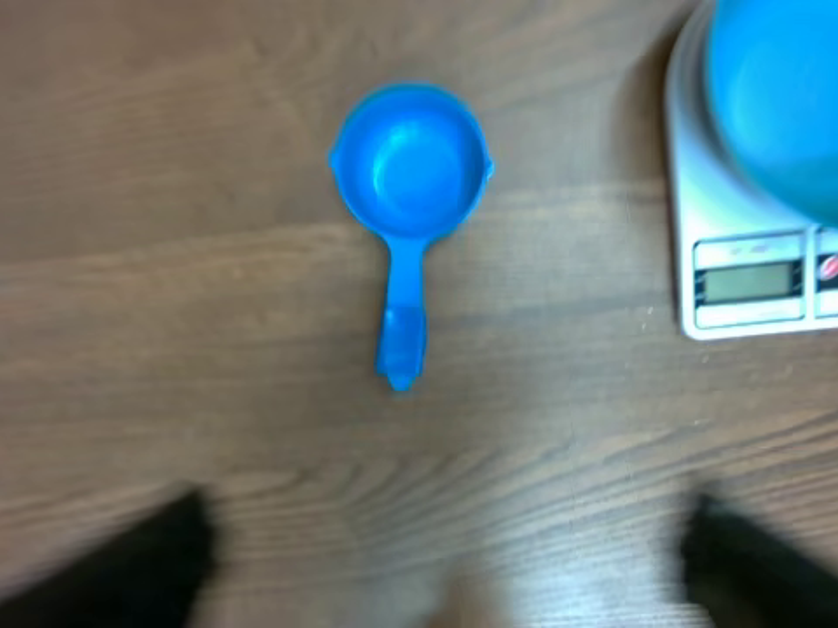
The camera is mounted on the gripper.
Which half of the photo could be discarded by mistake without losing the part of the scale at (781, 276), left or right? Left
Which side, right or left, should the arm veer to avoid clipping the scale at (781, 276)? Left
